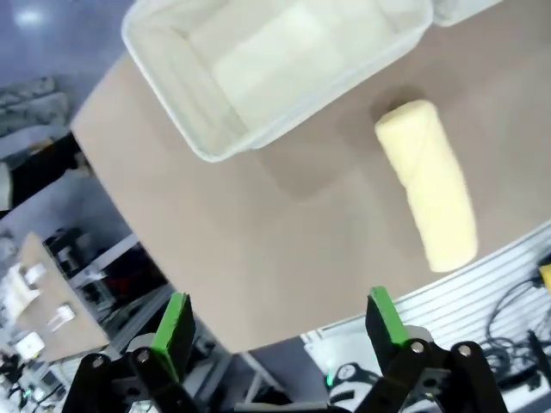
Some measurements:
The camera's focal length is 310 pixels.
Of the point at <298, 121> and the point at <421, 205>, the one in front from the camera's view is the point at <421, 205>.
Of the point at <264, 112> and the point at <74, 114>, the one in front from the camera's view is the point at <264, 112>.
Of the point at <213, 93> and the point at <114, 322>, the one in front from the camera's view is the point at <213, 93>.
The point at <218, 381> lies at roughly 1.64 metres from the camera.
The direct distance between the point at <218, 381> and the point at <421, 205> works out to 1.72 metres.
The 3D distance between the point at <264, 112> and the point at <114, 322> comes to 1.87 metres.
